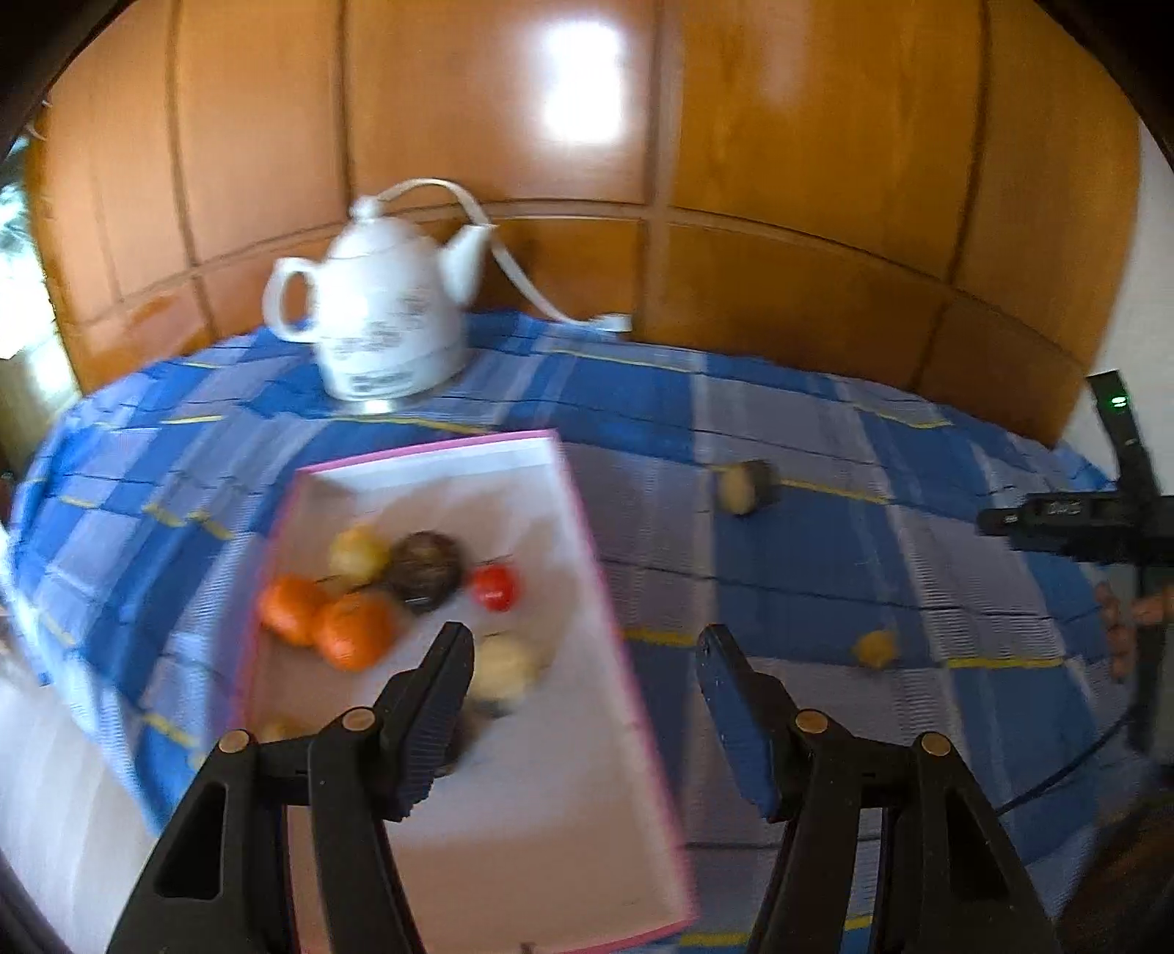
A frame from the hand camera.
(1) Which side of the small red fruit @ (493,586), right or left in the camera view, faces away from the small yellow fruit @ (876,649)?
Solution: Left.
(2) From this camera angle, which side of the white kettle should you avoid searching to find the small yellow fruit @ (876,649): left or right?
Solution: Left.
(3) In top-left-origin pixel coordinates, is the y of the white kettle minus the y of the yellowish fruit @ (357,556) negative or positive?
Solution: Negative.
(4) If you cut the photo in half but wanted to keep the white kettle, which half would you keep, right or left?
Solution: Left.
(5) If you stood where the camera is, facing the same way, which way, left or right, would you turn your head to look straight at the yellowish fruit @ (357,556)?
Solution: Left.
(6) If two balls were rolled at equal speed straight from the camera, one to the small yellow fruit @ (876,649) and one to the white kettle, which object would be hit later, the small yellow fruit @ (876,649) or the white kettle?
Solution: The white kettle.
